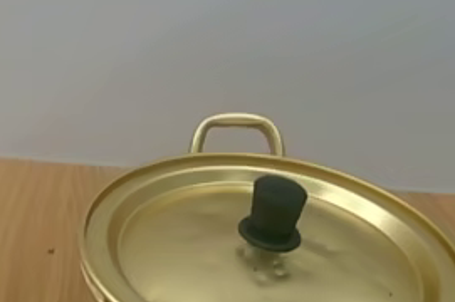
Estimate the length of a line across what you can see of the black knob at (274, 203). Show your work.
Real span ~ 3.1 cm
Endpoints: (267, 248), (279, 177)
Apparent span = sqrt((279 - 267)**2 + (248 - 177)**2) = 72 px
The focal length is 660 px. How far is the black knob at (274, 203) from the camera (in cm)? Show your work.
Depth = focal length * real span / apparent span = 660 * 3.1 / 72 = 28.4 cm
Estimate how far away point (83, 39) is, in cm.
45.0
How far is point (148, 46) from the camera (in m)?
0.452
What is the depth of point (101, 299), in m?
0.248
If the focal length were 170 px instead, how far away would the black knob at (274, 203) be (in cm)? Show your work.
Depth = focal length * real span / apparent span = 170 * 3.1 / 72 = 7.3 cm
